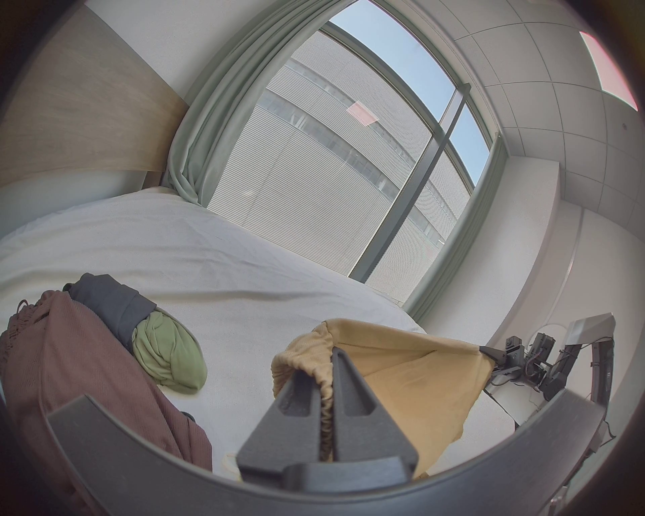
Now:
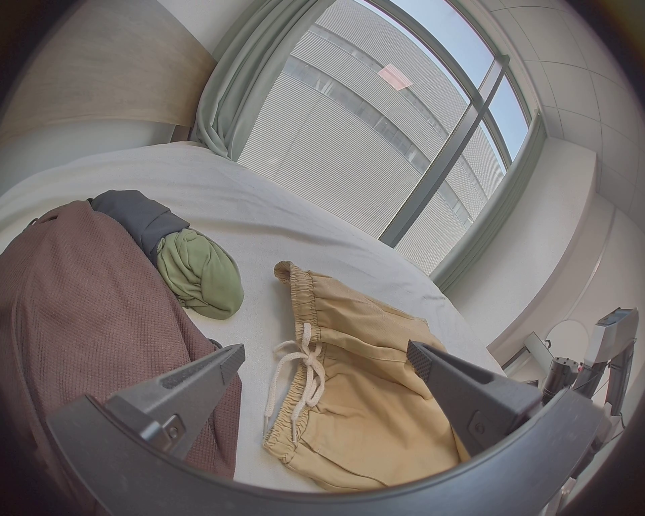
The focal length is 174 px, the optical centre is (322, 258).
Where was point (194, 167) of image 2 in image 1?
[163, 223]
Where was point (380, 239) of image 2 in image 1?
[352, 273]
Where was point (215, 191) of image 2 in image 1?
[181, 253]
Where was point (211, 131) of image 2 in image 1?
[181, 178]
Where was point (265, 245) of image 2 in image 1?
[227, 312]
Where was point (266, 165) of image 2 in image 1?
[236, 210]
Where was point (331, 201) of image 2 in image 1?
[300, 243]
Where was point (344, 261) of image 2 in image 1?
[307, 315]
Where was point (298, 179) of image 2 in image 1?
[267, 223]
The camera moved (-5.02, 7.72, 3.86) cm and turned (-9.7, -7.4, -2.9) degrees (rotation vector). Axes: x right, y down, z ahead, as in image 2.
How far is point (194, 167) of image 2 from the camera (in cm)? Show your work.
In image 1: (163, 223)
Lens distortion: too large to triangulate
Depth ≈ 47.5 cm
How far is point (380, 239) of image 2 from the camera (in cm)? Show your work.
In image 1: (352, 273)
Lens distortion: small
With the camera's turn undone = (352, 273) rotated by (9.7, 7.4, 2.9) degrees = (376, 246)
Disparity in y = 246 − 239 = 7 px, too small to triangulate
Depth ≈ 147.9 cm
